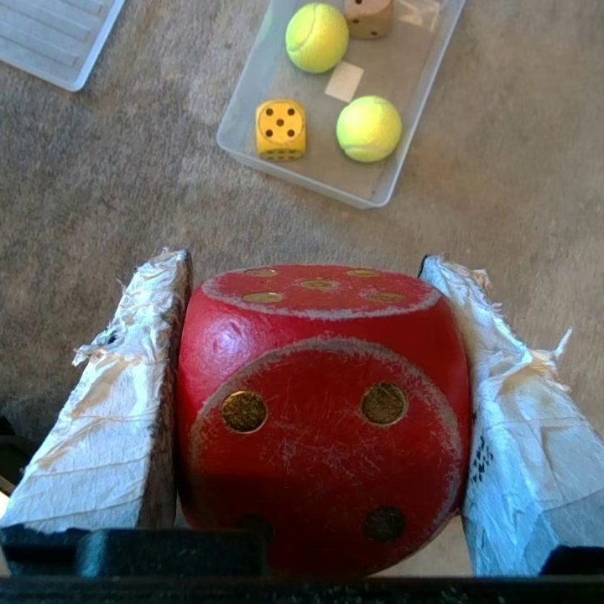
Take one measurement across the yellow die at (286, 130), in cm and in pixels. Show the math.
Real span ≈ 5.1 cm
Edges: (256, 130), (305, 130)
Apparent span = 305 − 256 = 49 px
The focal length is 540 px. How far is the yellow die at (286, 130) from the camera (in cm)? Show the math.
Depth = focal length × real span / apparent span = 540 × 5.1 / 49 = 56.2 cm
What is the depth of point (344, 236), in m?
0.60
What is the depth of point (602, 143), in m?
0.59
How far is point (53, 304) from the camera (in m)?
0.62
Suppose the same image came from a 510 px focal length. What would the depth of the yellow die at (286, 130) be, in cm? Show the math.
Depth = focal length × real span / apparent span = 510 × 5.1 / 49 = 53.1 cm
